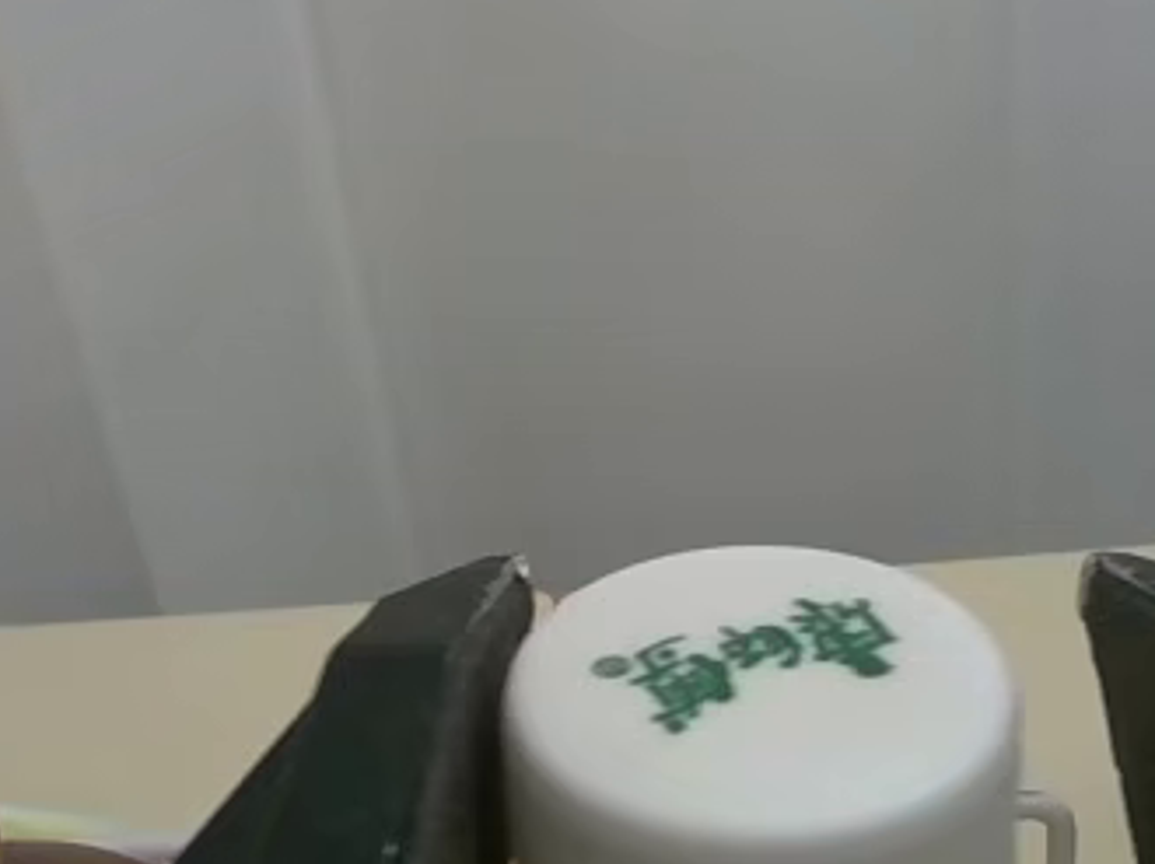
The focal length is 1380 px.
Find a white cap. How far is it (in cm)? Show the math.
Pixel: (754, 736)
Opposite edges: (512, 813), (1009, 813)
Span in pixels = 1009 − 512 = 497 px
Real span ≈ 2.8 cm
Distance from the camera = focal length × real span ÷ span in pixels = 1380 × 2.8 ÷ 497 = 7.8 cm
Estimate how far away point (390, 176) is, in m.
0.845
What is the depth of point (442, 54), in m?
0.824
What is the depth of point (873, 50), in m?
0.841
